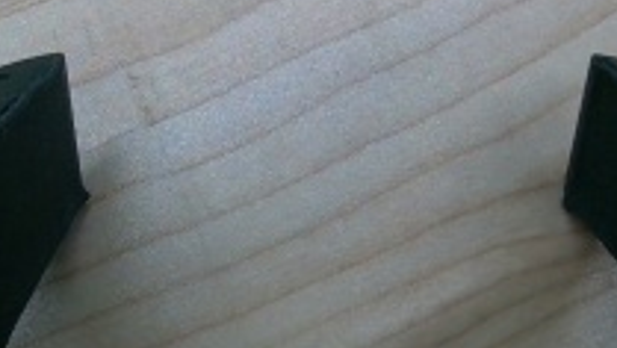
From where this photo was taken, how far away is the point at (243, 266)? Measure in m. Close to 0.103 m.
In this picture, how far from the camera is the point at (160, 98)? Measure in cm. Approximately 11.0 cm.
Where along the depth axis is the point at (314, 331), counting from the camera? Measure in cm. Somewhere near 10.1 cm.
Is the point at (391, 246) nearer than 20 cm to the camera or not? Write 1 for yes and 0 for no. 1
